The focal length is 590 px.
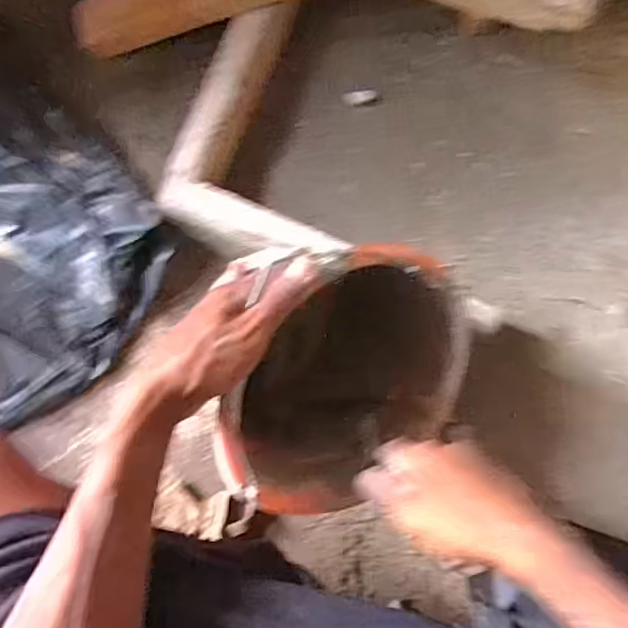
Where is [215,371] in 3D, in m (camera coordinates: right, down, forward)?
(-0.063, 0.037, 0.377)

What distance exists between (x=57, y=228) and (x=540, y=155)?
1.898 feet

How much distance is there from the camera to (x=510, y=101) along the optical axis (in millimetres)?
726

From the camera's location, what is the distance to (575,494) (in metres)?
0.712

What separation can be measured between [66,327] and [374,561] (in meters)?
0.420

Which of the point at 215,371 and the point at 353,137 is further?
the point at 353,137

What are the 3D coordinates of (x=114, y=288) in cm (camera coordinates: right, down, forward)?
(-21.3, -2.7, 62.9)

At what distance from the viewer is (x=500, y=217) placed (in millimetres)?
733

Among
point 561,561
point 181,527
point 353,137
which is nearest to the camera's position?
point 561,561

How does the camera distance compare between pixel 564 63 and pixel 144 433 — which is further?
pixel 564 63

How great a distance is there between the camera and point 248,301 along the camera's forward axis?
405 mm

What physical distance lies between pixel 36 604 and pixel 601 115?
75.0 centimetres

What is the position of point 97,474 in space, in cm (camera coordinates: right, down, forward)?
(-12.3, 9.1, 33.6)

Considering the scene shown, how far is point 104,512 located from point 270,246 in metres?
0.351

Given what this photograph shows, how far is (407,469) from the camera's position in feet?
1.403

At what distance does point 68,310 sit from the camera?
64.5cm

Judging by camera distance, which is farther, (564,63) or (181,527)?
(564,63)

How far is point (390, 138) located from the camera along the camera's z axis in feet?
2.282

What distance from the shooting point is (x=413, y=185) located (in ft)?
2.275

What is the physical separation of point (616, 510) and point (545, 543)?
42.3 centimetres

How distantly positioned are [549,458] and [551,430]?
0.112 ft

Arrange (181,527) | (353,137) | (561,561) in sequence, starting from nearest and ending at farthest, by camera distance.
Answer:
(561,561) → (181,527) → (353,137)

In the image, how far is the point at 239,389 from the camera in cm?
43.2
